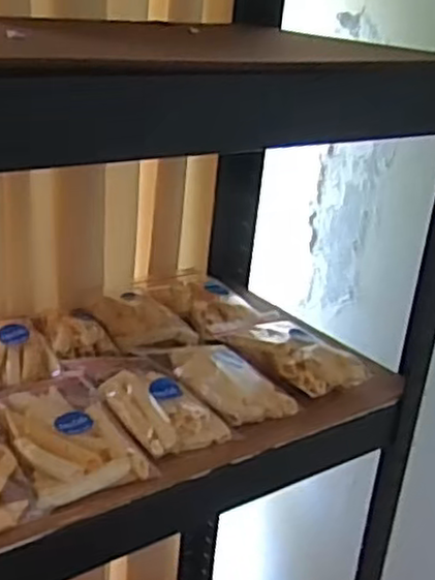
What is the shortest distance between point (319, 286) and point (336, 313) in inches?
1.68

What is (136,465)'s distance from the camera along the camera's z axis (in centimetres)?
53.5

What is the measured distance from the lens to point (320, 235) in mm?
971

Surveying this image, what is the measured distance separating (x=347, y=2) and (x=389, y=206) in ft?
0.784

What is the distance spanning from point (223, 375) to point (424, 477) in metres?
0.457

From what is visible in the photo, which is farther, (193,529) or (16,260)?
(193,529)

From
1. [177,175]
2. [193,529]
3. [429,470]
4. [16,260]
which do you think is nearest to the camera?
[16,260]

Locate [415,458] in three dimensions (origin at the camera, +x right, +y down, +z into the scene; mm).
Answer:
(256, 218, 975)

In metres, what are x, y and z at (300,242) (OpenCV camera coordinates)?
(0.111, -0.064, 1.005)

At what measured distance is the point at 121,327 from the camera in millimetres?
728

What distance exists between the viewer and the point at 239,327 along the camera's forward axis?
75.9cm

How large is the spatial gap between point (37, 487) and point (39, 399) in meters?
0.099

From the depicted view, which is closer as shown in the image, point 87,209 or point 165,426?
point 165,426

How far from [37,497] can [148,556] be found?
0.636 metres

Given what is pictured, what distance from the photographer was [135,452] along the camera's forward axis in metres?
0.541

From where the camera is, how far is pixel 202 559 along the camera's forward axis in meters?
1.087

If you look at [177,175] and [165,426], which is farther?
[177,175]

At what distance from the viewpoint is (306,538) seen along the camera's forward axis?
1.106 meters

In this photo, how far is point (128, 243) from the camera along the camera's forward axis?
0.856 m

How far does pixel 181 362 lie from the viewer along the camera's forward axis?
0.661 m

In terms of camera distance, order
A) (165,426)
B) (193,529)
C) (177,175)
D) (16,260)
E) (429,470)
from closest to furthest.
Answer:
(165,426) → (16,260) → (177,175) → (429,470) → (193,529)

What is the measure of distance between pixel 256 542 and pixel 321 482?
0.828ft

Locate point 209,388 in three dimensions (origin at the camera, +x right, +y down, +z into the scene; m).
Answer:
(-0.007, 0.083, 0.626)
